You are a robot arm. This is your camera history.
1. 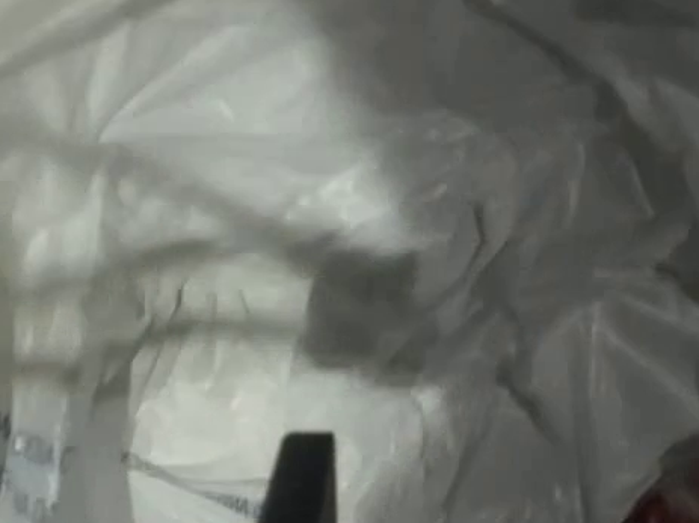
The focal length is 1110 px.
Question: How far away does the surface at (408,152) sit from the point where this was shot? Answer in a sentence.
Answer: By my estimate, the surface at (408,152) is 26.1 cm from the camera.

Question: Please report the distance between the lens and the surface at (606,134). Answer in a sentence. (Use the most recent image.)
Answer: The z-distance from the camera to the surface at (606,134) is 25.7 cm.

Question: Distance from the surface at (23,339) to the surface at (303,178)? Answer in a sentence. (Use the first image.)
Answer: The vector from the surface at (303,178) to the surface at (23,339) has a length of 7.2 cm.

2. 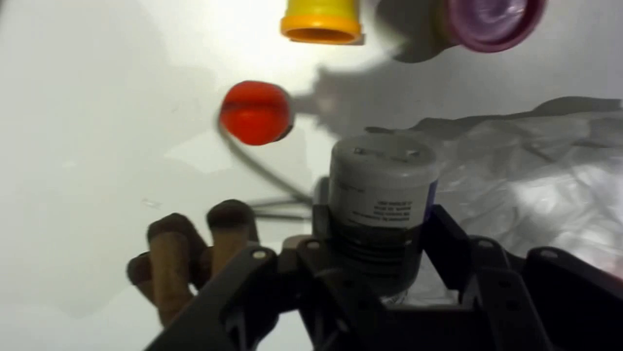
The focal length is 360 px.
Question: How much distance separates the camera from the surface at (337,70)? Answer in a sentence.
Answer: In this image, the depth of the surface at (337,70) is roughly 25.1 cm.

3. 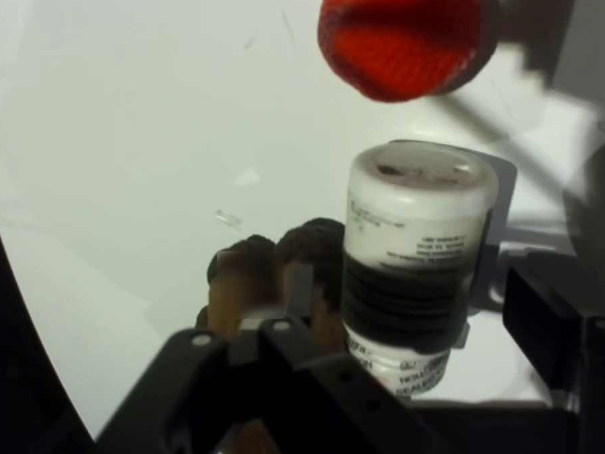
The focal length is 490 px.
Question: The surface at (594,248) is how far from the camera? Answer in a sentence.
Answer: The camera sees the surface at (594,248) at a depth of 16.5 cm.

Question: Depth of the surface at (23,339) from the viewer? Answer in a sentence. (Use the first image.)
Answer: The range from the camera to the surface at (23,339) is 24.5 cm.

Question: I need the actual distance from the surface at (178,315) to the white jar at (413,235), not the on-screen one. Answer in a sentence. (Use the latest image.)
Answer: Going straight from the surface at (178,315) to the white jar at (413,235) covers 18.4 cm.

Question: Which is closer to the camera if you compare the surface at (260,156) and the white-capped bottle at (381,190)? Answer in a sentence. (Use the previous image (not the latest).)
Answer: Of the surface at (260,156) and the white-capped bottle at (381,190), the shallower in depth is the white-capped bottle at (381,190).

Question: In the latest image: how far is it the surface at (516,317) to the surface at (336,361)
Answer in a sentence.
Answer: The actual distance between the surface at (516,317) and the surface at (336,361) is close to 8.3 cm.

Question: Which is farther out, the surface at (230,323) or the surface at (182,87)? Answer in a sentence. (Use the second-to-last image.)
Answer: Of the surface at (230,323) and the surface at (182,87), the camera is farther from the surface at (182,87).

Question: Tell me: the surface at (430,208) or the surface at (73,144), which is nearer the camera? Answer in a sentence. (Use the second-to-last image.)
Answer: Of the surface at (430,208) and the surface at (73,144), the camera is closer to the surface at (430,208).

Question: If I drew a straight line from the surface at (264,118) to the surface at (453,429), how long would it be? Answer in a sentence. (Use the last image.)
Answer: The distance of the surface at (264,118) from the surface at (453,429) is about 14.3 cm.

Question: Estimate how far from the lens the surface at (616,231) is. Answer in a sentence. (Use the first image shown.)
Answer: From the lens, the surface at (616,231) is about 26.2 cm away.

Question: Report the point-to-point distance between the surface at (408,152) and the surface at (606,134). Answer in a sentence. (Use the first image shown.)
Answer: The Euclidean distance from the surface at (408,152) to the surface at (606,134) measures 4.6 cm.

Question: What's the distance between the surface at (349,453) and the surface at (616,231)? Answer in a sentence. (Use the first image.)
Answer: The real-world distance between the surface at (349,453) and the surface at (616,231) is approximately 9.1 cm.

